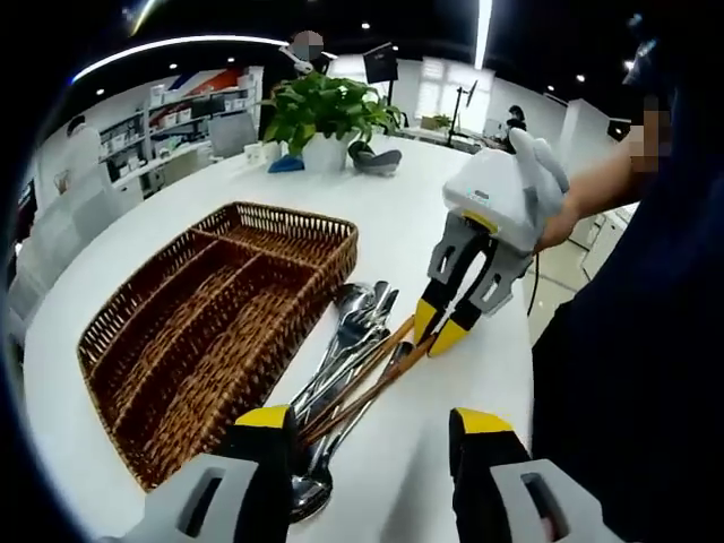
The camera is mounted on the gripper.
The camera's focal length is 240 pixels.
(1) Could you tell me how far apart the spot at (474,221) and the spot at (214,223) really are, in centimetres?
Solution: ~38.0 cm
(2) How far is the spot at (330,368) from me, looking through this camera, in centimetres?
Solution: ~20.2 cm
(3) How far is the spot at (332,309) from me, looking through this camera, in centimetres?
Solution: ~25.8 cm
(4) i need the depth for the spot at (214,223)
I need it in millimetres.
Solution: ~318 mm
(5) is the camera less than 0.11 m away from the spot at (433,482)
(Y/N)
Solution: N
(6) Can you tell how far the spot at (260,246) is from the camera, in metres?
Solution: ~0.331 m
